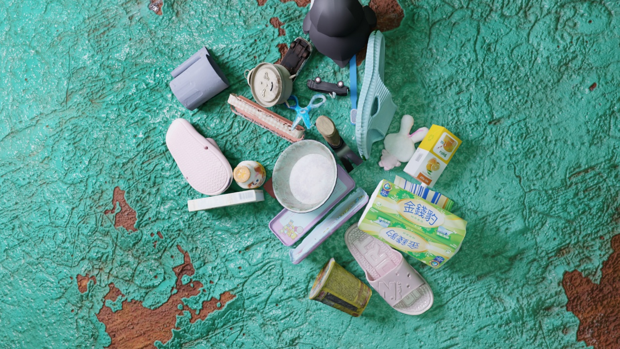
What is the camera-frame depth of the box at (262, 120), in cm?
97.4
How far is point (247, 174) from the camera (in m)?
0.925
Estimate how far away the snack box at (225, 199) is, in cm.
97.6
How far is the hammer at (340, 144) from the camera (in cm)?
83.7
